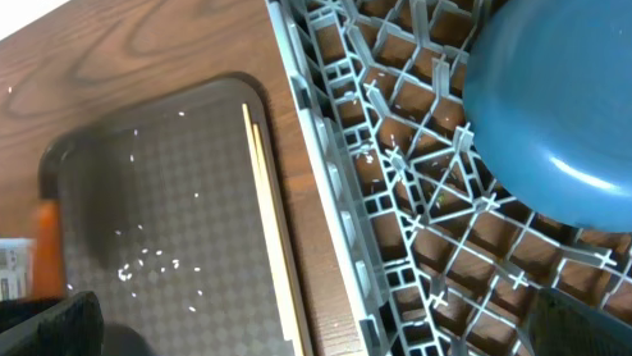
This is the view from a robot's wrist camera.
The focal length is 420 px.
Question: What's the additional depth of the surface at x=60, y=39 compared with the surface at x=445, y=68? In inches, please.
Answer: 8.8in.

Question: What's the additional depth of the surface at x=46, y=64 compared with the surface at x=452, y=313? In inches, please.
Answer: 6.9in.

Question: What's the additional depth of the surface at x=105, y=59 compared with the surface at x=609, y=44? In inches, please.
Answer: 9.9in.

